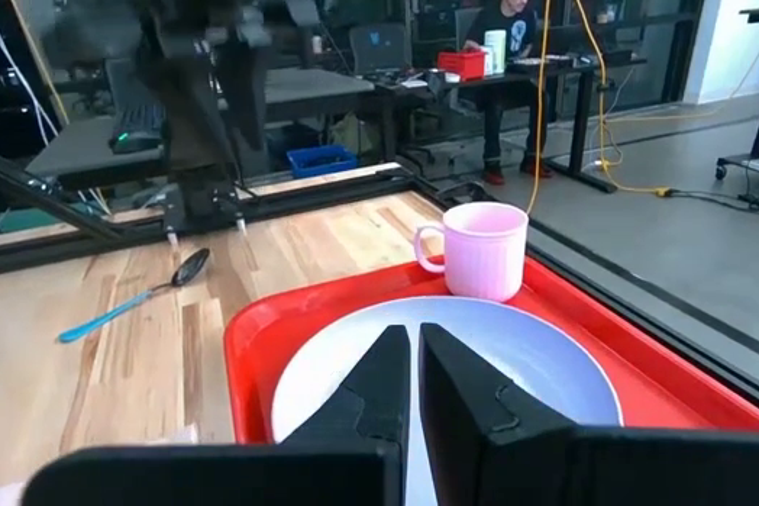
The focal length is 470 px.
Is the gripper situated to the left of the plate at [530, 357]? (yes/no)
Yes
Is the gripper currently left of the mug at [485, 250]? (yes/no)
Yes
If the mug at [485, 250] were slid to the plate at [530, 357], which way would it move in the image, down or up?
Down
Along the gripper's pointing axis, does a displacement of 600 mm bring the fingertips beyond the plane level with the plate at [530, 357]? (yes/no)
Yes
